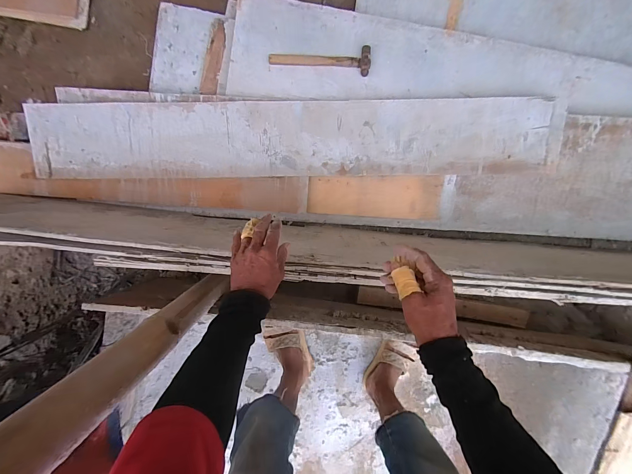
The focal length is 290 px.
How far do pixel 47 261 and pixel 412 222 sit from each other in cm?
123.5

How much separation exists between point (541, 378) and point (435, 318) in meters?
0.944

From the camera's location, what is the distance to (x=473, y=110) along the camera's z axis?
0.780 metres

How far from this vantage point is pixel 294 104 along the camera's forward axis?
80.3 cm

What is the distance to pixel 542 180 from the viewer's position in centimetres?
86.5

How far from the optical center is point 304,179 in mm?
845

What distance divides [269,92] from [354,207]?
0.426 meters

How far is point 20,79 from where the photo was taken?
93.5 cm

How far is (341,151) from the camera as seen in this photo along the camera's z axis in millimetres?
830

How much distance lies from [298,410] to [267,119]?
94.1cm

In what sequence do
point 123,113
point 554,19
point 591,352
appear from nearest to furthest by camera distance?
point 591,352 → point 123,113 → point 554,19

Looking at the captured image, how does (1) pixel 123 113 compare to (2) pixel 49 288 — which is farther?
(2) pixel 49 288

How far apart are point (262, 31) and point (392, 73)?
1.290 feet

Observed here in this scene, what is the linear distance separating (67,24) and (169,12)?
345 mm

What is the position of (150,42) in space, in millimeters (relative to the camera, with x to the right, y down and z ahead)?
(-530, -626, 917)

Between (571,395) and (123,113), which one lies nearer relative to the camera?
(123,113)

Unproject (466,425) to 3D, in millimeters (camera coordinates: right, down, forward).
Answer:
(173, 218, 329)

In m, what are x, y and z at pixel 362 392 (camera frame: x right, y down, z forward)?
(0.157, 0.520, 0.955)

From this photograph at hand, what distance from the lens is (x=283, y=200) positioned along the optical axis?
867 mm

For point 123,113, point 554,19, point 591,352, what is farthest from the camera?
point 554,19

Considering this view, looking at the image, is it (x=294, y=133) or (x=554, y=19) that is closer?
(x=294, y=133)

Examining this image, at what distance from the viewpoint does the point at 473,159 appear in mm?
826

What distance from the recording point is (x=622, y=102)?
0.892m
